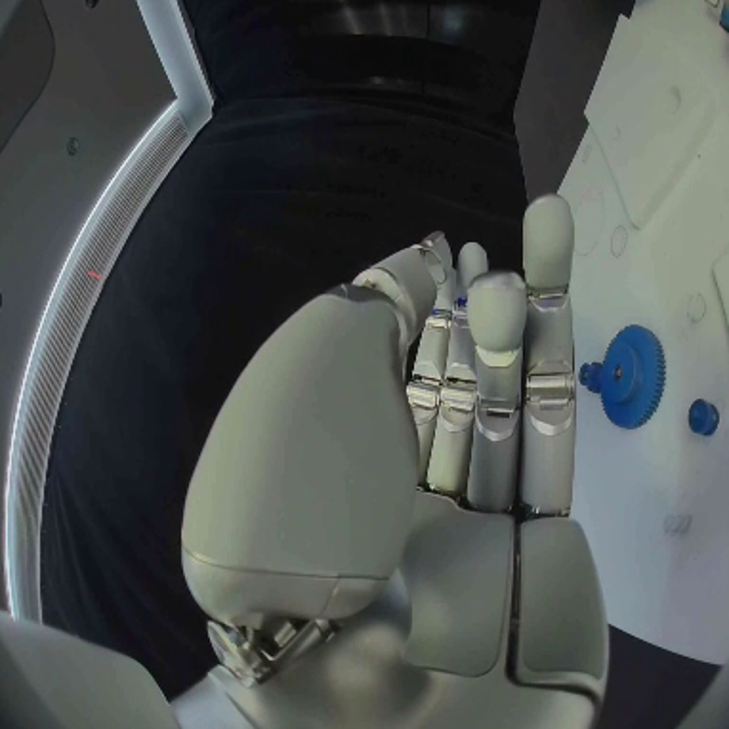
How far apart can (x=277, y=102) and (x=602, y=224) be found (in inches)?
54.85

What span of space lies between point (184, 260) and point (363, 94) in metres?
0.950

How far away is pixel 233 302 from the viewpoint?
729mm

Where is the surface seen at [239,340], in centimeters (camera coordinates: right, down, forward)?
(-35.8, -5.0, 69.7)

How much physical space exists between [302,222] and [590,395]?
0.813 metres

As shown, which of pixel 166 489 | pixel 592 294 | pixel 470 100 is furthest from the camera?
pixel 470 100

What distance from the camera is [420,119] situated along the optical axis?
84.9 centimetres

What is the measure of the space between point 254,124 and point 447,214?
96.2 centimetres

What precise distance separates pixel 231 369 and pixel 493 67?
1.312 meters

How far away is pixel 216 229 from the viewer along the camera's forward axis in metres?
0.810

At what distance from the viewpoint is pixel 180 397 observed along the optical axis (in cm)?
67.9

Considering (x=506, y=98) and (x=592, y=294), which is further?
(x=506, y=98)

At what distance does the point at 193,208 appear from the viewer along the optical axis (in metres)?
0.860

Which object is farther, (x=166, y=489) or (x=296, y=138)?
(x=296, y=138)

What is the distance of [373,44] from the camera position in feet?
2.492

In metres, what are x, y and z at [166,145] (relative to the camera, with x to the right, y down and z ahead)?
(-1.026, -0.860, 0.912)

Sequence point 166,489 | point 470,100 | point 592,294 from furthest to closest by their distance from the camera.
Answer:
1. point 470,100
2. point 166,489
3. point 592,294

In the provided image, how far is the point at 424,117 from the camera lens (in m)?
0.851

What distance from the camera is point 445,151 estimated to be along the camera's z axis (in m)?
0.797

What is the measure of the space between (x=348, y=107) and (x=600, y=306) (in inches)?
45.27

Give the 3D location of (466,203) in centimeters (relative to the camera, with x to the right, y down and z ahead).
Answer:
(33.1, -41.7, 74.0)

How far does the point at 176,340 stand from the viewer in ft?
2.375
